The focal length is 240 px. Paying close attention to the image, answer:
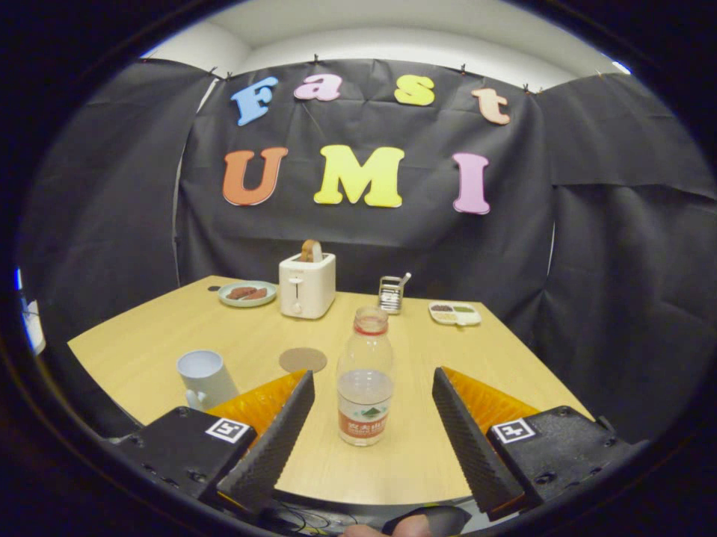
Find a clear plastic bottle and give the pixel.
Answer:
(365, 382)

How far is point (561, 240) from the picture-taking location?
2.537ft

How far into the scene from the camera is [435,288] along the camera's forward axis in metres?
0.94

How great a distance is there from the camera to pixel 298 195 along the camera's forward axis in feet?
3.13

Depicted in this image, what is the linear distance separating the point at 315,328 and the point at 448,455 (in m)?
0.42

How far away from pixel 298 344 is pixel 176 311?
43.2 centimetres

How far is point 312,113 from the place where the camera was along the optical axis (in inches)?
35.62

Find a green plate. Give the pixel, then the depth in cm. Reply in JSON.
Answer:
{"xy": [248, 294], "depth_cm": 72.3}

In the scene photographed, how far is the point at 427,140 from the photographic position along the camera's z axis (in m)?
0.87

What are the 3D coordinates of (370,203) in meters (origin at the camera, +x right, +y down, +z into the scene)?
(0.044, -0.291, 0.923)

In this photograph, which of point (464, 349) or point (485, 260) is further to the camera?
point (485, 260)

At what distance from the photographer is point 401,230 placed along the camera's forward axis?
0.92 metres

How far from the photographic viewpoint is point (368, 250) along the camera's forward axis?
934 millimetres

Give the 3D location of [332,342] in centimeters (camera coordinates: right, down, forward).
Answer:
(-5.9, 18.4, 51.1)

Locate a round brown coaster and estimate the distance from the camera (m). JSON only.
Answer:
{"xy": [301, 359], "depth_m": 0.445}

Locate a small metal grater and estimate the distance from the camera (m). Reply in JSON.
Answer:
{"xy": [391, 293], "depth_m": 0.707}

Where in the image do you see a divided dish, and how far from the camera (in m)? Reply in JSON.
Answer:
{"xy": [454, 314], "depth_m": 0.637}

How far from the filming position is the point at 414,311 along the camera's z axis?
668 mm

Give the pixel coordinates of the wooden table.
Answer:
[142,343]

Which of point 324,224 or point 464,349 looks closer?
point 464,349

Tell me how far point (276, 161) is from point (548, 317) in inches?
56.65

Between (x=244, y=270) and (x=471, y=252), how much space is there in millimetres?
971
